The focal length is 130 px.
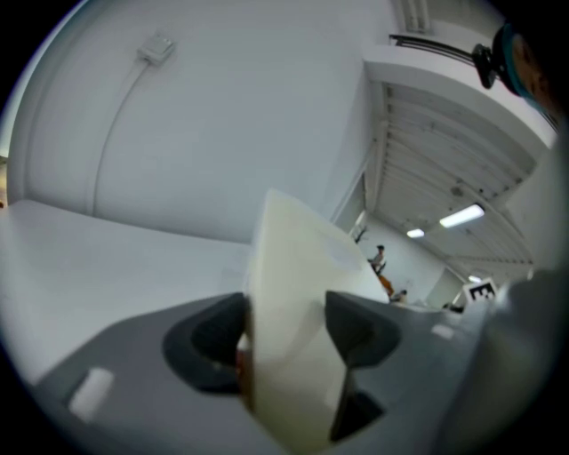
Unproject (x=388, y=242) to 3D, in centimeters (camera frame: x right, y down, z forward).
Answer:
(392.7, 59.1, 443.3)

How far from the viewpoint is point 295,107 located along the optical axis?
50.4cm

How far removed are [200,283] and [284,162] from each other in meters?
0.635

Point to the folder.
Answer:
[293,330]

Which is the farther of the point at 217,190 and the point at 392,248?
the point at 392,248

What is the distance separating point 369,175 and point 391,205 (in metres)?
1.974

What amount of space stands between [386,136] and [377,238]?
166.89 inches

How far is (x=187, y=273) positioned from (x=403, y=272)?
20.455 feet

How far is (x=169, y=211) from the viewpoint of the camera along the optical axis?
0.378m

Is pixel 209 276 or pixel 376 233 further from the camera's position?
pixel 376 233

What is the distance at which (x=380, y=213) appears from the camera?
4658 mm

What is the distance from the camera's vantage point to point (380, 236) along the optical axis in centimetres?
460.2

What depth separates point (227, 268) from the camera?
1.225 ft

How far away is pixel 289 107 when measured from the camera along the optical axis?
488 mm

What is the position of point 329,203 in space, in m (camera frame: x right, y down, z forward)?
(0.459, -0.258, 1.387)

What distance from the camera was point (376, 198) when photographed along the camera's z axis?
362.9 centimetres

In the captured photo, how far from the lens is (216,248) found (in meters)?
0.440

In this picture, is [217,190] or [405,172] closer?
[217,190]
